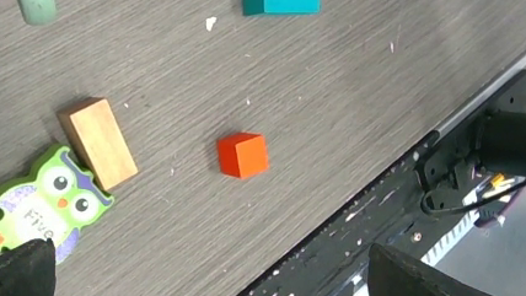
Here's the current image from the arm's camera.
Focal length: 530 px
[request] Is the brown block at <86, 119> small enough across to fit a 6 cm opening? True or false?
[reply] True.
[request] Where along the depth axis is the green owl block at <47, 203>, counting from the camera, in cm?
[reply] 30.6 cm.
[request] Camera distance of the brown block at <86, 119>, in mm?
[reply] 304 mm.
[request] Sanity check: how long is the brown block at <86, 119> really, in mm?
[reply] 52 mm.
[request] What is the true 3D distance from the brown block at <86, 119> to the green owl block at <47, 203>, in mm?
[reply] 53 mm.
